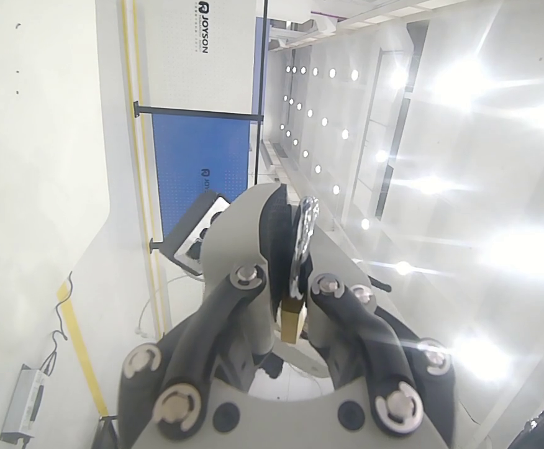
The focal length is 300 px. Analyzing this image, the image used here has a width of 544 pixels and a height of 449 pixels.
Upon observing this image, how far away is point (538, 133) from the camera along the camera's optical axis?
3312mm

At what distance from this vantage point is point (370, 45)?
5304 mm

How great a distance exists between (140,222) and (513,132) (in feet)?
15.42

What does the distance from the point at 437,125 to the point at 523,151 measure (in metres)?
1.27

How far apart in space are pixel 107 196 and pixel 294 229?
0.58m

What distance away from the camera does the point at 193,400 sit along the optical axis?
0.212 feet

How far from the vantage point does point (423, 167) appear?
4644 millimetres

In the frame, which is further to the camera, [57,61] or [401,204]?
[401,204]

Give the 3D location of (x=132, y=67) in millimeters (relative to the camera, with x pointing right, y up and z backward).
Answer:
(-1205, 1352, -2571)

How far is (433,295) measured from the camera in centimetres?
466.6

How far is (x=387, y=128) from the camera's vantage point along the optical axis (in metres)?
5.27

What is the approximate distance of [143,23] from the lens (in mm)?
2412

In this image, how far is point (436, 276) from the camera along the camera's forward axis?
4.59m

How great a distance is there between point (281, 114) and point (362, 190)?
3027 mm

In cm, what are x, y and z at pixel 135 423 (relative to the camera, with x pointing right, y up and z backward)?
(-3.0, -4.4, -6.8)

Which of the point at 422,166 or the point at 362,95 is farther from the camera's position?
the point at 362,95

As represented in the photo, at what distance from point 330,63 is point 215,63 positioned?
4.63 meters

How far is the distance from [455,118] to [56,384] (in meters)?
5.15

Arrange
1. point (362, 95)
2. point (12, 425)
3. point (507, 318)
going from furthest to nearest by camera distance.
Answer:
1. point (362, 95)
2. point (507, 318)
3. point (12, 425)

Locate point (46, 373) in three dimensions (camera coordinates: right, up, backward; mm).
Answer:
(-1039, -687, -1421)

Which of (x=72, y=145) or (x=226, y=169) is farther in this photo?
(x=226, y=169)

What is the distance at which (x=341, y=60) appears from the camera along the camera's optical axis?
19.744 feet

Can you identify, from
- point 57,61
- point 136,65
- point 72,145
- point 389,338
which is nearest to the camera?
point 389,338
